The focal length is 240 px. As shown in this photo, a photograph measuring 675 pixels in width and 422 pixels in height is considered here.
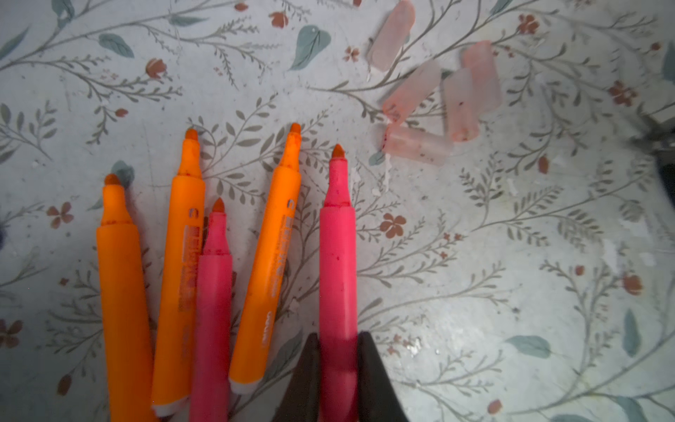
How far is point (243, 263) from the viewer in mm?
121

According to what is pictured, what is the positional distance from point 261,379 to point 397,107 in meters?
0.149

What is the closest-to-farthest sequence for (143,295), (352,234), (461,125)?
(352,234), (143,295), (461,125)

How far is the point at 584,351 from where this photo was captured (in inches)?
4.98

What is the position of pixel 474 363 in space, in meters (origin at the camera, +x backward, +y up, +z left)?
(-0.122, -0.074, -0.070)

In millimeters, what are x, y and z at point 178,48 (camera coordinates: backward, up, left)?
(-136, 87, 92)

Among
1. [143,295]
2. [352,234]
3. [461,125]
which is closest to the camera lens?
[352,234]

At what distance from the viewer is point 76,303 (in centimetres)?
11.2

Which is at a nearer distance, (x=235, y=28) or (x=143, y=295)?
(x=143, y=295)

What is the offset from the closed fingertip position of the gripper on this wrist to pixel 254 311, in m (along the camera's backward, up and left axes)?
(-0.010, 0.009, 0.037)

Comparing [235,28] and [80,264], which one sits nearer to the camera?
[80,264]

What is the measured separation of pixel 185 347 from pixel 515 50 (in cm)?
24.4

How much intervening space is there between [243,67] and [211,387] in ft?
0.502

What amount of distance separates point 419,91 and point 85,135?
7.18 inches

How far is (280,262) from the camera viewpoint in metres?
0.111

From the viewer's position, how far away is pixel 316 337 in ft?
0.296

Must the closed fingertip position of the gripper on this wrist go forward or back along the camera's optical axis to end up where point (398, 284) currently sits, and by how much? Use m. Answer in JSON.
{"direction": "forward", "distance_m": 0.030}

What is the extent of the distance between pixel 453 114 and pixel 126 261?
17.8 cm

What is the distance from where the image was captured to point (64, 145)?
12.3 cm

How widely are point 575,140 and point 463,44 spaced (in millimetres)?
89

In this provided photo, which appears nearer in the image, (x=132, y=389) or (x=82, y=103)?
(x=132, y=389)

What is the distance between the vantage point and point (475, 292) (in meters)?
0.127

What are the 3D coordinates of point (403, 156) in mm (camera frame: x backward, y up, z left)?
(-130, 28, -36)

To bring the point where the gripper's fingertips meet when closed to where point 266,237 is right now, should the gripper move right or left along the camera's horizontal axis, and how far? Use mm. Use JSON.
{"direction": "left", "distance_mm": 33}

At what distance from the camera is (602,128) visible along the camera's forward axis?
0.149 metres

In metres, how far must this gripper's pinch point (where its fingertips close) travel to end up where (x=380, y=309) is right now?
0.035

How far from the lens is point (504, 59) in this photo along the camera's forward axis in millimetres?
152
